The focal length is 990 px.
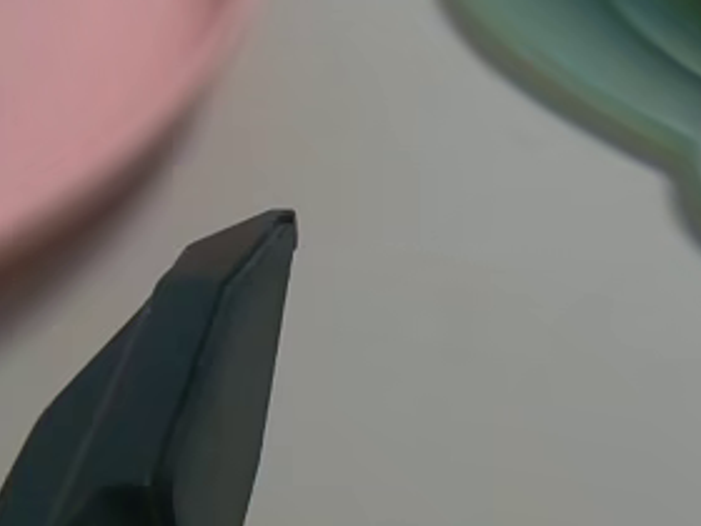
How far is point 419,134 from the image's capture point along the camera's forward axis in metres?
0.217

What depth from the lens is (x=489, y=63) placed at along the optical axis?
227 mm

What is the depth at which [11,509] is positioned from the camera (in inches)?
3.24

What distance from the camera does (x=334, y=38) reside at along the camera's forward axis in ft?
0.770

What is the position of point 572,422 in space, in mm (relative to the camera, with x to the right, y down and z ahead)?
(40, 29, 178)

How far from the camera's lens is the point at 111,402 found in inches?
3.60

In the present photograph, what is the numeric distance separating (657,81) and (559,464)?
0.309 ft

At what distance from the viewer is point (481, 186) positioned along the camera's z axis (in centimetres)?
20.8

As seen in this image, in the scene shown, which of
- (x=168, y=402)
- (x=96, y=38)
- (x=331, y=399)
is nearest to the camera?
(x=168, y=402)

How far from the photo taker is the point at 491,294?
19.4 cm

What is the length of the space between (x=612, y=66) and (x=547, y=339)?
72 mm

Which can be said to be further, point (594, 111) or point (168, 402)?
point (594, 111)

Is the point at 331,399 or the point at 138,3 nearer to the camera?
the point at 331,399

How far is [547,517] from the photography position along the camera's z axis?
0.169 meters

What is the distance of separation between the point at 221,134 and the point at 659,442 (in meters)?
0.112

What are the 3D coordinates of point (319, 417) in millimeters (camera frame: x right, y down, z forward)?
(-5, 28, 183)

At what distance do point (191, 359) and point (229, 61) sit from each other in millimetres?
149

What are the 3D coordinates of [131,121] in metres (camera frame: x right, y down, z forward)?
(-0.045, -0.030, 0.214)

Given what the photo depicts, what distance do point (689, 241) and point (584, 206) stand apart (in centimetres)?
2.3

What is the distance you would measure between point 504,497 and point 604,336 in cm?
3.7

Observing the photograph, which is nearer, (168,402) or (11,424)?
(168,402)

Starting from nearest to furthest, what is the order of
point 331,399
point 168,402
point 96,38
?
point 168,402, point 331,399, point 96,38

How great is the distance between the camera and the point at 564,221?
202 millimetres
